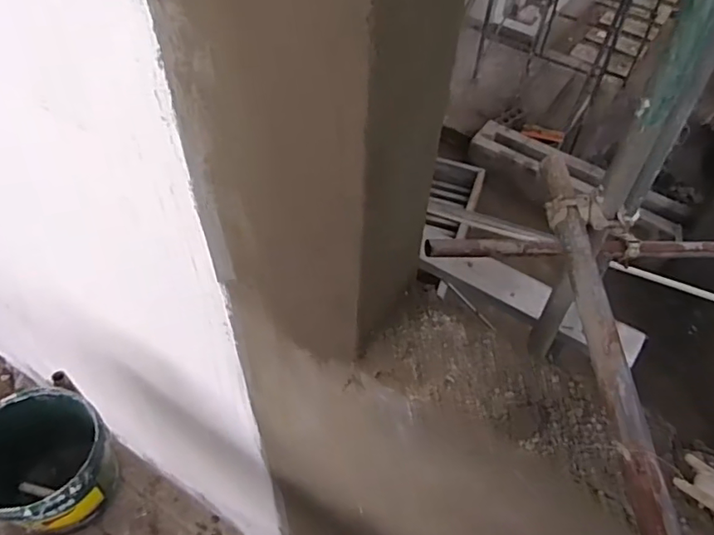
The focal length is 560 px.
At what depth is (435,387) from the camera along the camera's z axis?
3.041 feet

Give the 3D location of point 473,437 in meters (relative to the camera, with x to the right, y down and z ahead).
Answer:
(0.195, 0.283, 0.915)

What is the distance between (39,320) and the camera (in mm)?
2284

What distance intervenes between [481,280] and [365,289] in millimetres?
1019

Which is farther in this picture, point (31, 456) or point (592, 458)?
point (31, 456)

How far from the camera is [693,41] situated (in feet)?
2.23

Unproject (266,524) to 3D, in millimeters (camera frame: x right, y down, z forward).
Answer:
(-413, 1204, 2650)

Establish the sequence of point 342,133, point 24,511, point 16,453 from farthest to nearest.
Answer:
point 16,453, point 24,511, point 342,133

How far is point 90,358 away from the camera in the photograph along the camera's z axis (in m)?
2.34

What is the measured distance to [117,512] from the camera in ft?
5.20

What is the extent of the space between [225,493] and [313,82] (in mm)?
2487

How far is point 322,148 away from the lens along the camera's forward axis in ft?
2.28

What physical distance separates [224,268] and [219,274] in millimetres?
29

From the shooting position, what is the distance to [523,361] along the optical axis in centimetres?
94.7

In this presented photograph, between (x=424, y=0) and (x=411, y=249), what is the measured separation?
44.9 centimetres

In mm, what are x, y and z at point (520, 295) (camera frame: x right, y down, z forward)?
(515, 89, 1722)

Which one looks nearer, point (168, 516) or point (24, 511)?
point (24, 511)

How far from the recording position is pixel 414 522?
1.40 metres

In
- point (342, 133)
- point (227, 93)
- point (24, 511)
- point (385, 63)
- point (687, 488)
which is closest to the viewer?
point (385, 63)

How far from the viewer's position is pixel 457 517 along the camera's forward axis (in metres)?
1.19

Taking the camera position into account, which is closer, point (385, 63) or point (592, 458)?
point (385, 63)

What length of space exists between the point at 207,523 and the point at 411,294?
976 millimetres

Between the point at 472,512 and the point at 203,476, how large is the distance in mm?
1917
